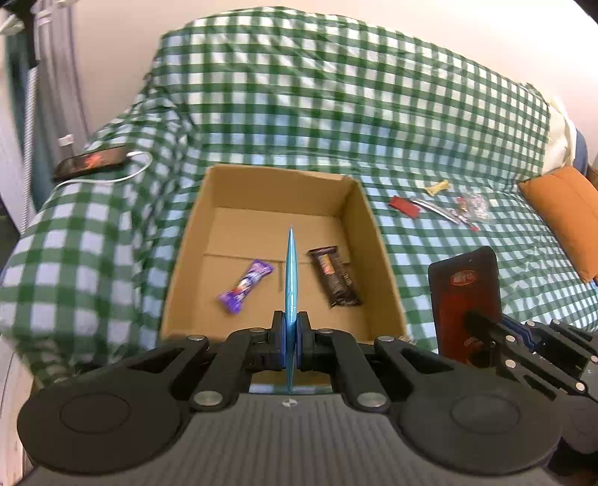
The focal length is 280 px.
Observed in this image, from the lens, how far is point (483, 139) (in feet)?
2.472

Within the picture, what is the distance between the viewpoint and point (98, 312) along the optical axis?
0.961 feet

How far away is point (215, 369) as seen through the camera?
7.2 cm

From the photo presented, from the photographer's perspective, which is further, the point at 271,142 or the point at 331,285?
the point at 271,142

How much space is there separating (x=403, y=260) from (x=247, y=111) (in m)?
0.547

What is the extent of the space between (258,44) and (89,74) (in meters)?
0.672

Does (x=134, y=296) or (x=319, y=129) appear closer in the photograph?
(x=134, y=296)

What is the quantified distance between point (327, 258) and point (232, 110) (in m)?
0.493

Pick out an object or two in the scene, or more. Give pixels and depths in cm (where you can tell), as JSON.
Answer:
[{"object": "thin blue snack packet", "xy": [290, 269]}, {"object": "cardboard box", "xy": [368, 239], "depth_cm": 44.8}, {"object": "checked sofa cover", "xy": [408, 265], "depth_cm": 55.6}]

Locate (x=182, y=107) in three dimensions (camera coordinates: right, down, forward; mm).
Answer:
(-293, -384, 636)

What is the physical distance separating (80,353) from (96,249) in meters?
0.147

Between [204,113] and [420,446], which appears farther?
[204,113]

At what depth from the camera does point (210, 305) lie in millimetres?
406

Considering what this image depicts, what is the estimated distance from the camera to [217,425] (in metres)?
0.049

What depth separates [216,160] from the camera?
2.371 feet

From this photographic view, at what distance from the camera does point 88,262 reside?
0.302m

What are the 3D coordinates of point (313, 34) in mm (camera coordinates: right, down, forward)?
(58, -571, 575)

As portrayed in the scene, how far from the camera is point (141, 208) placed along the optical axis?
17.38 inches
